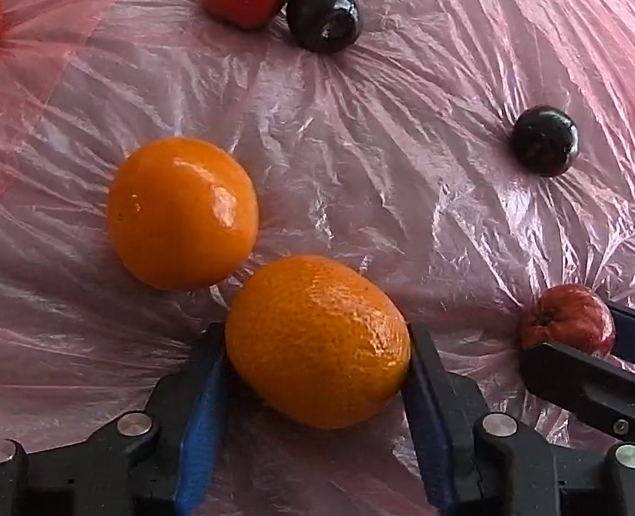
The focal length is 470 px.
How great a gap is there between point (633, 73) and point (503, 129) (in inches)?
5.57

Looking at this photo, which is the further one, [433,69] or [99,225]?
[433,69]

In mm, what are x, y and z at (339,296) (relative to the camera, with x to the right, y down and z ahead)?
(5, 8, 97)

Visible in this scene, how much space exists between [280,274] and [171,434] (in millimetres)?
42

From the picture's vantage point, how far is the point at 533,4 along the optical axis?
0.654 ft

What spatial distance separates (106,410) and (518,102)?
0.179 meters

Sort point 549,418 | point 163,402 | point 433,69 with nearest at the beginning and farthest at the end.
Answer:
point 163,402, point 549,418, point 433,69

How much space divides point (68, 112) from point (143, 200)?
0.047 meters

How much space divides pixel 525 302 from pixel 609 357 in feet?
0.154

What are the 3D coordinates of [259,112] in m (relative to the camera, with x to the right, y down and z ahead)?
(-0.017, -0.044, 0.134)

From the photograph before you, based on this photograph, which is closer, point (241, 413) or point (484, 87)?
point (241, 413)

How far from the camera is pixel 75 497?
59 mm

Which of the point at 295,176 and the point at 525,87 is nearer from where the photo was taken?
the point at 295,176

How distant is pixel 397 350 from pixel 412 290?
0.032 meters

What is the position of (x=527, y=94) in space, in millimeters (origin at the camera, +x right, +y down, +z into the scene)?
(89, -67, 173)

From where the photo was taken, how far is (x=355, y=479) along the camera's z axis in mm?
106

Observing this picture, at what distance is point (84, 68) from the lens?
118 mm

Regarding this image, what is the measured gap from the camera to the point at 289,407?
0.096 m

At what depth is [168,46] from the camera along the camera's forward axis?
13.1 cm

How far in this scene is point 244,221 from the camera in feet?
0.342

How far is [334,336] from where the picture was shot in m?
0.093

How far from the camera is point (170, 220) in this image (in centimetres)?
9.5

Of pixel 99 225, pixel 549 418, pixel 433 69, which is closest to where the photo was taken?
pixel 99 225
